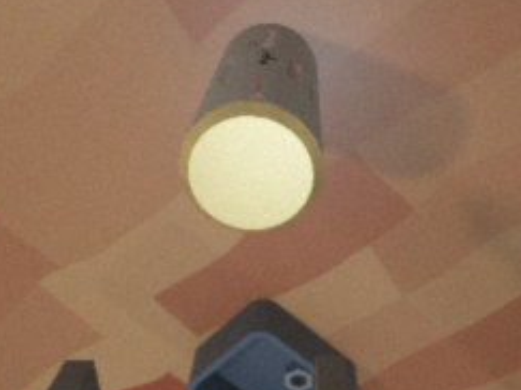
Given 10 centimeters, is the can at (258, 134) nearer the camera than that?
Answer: no
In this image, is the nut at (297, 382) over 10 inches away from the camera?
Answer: yes
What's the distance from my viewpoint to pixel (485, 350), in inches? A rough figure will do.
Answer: It's 17 inches away.
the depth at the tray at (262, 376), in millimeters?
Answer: Maybe 440 millimeters.
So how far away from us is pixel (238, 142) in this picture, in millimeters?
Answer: Close to 213 millimeters.
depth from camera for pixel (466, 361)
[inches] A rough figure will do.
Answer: About 17 inches from the camera.
